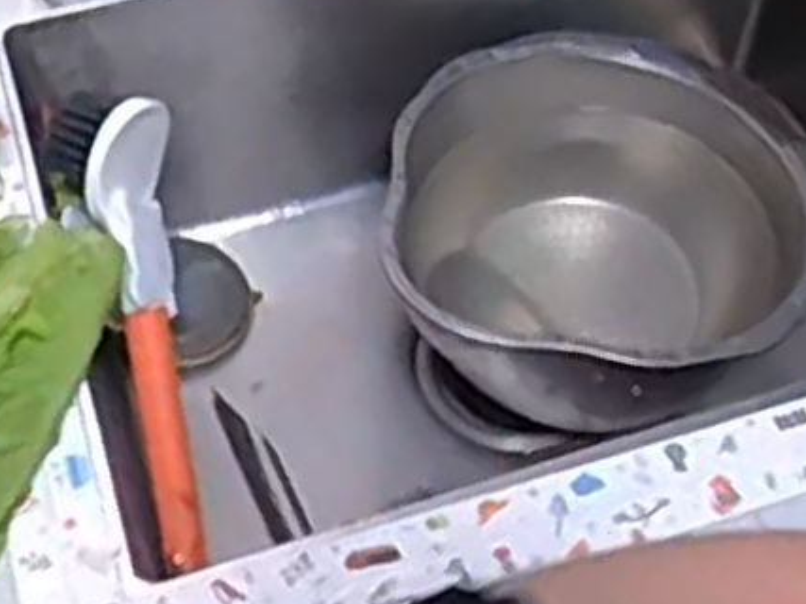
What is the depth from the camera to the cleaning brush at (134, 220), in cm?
70.7
